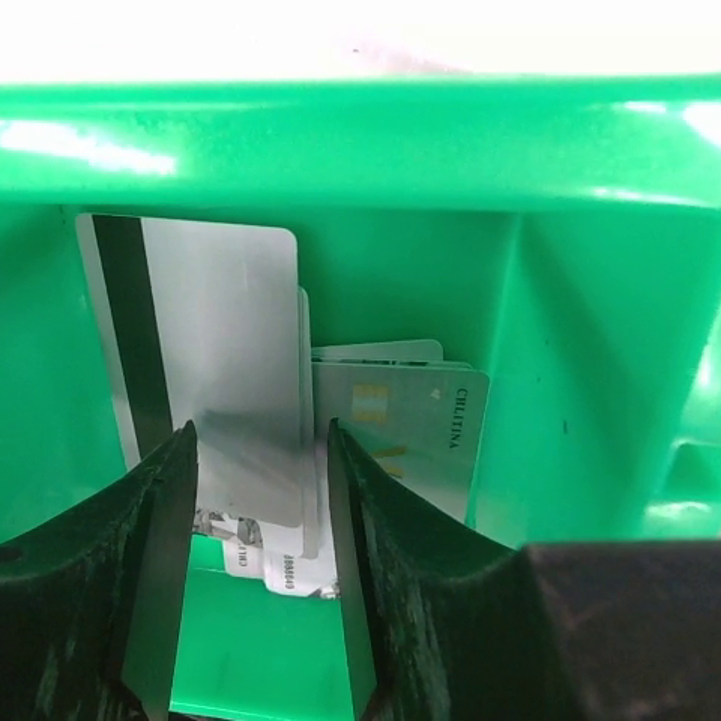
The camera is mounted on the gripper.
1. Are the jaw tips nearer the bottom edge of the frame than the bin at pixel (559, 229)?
Yes.
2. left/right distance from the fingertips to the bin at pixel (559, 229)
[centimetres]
5.3 centimetres right, roughly.
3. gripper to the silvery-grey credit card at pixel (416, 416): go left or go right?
Right, I think.
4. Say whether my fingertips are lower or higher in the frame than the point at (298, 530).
In the frame, the fingertips appear higher than the point at (298, 530).
